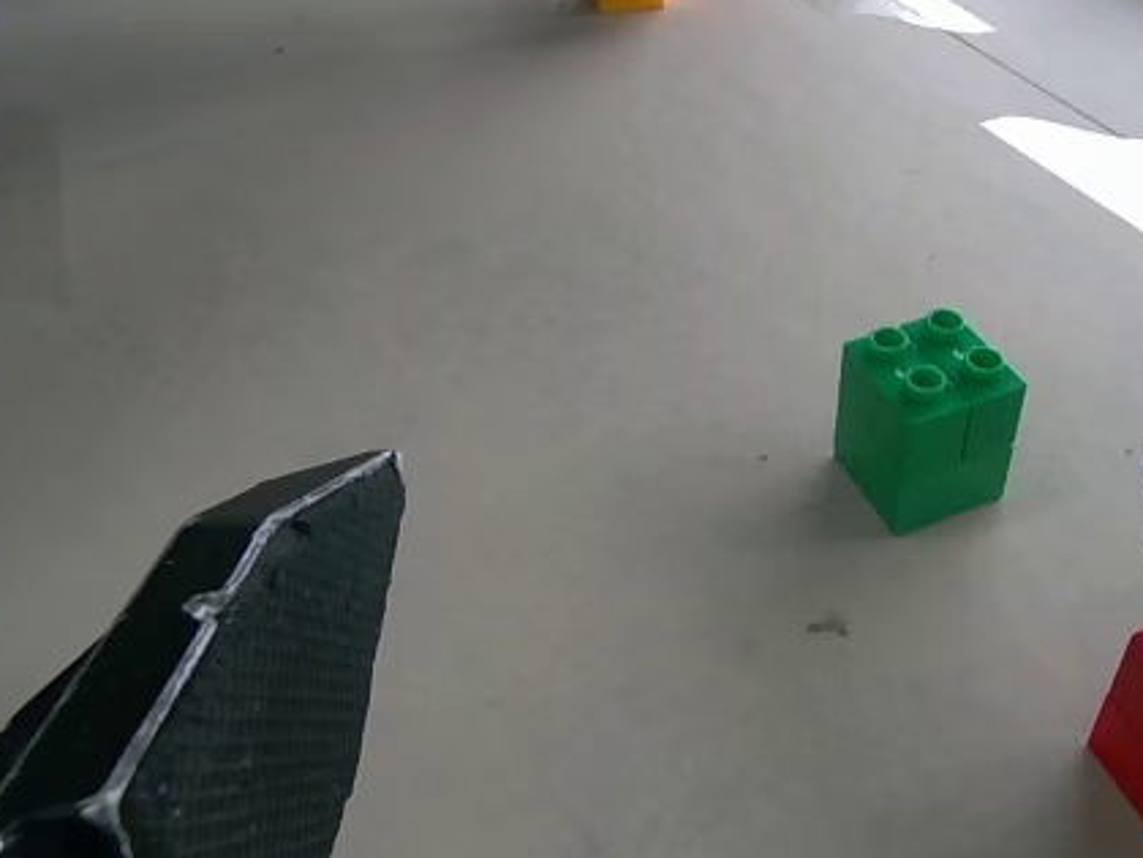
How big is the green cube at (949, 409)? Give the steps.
Actual size ≈ 4.8 cm
Opposite edges: (837, 450), (1024, 383)
Size in pixels = √((1024 − 837)² + (450 − 383)²) = 199 px
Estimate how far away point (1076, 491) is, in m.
0.256
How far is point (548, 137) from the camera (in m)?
0.395
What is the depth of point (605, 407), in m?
0.284
